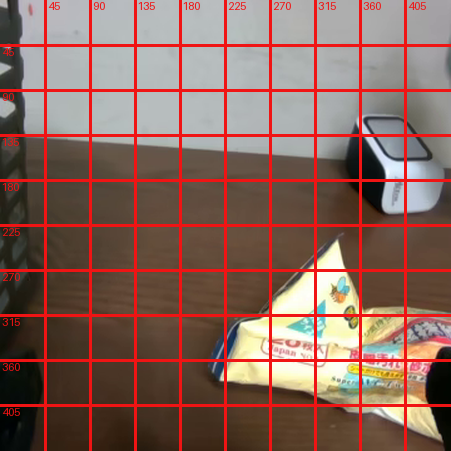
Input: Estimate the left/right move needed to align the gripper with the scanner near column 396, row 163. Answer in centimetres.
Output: 19.4 to the right
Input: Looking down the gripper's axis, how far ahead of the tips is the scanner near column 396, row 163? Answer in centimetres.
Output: 39.1
